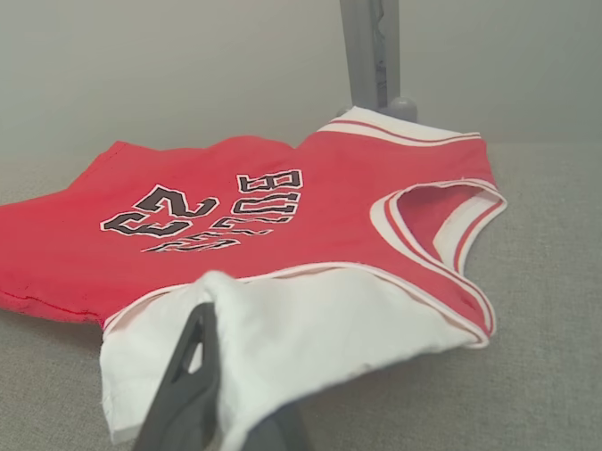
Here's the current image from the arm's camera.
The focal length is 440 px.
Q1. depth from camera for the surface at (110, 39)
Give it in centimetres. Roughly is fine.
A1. Roughly 70 centimetres

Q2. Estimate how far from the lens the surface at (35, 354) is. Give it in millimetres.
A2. Roughly 297 millimetres

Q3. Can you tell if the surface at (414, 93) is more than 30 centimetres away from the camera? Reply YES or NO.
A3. YES

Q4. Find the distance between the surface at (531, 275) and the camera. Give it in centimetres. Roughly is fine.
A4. Roughly 29 centimetres

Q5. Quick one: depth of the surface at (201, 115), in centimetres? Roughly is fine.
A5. Roughly 77 centimetres

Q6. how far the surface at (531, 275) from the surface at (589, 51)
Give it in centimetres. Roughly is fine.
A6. Roughly 41 centimetres

